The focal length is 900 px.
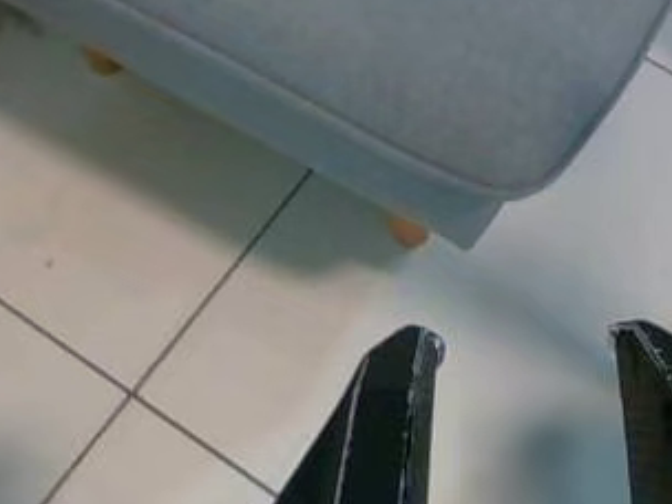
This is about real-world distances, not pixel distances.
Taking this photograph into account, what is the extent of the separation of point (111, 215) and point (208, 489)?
270mm

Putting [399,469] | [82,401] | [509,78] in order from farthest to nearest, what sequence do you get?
[82,401], [509,78], [399,469]

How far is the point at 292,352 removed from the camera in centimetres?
82.1

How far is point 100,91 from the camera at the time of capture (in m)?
0.925

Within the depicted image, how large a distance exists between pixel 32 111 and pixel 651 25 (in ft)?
2.045

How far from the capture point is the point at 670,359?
94mm

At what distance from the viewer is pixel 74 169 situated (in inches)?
34.94

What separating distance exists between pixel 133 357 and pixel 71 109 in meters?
0.264

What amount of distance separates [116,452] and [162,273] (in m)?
0.161

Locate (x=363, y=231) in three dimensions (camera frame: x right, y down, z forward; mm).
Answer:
(28, -21, 865)

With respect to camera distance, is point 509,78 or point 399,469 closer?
point 399,469

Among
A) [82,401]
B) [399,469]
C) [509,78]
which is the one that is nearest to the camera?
[399,469]

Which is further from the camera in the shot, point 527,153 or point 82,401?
point 82,401

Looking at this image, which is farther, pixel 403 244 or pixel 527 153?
pixel 403 244

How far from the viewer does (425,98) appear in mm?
500

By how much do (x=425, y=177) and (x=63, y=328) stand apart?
0.423 metres

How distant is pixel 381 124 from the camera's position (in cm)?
51.6

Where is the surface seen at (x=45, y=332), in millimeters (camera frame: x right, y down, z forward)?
(-249, 68, 827)

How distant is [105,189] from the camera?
34.66 inches

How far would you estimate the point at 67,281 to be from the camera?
2.768 feet

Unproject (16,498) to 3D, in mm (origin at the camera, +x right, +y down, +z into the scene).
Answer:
(-251, 195, 772)

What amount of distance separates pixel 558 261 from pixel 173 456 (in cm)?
38.6

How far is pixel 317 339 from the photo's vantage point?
82.5cm
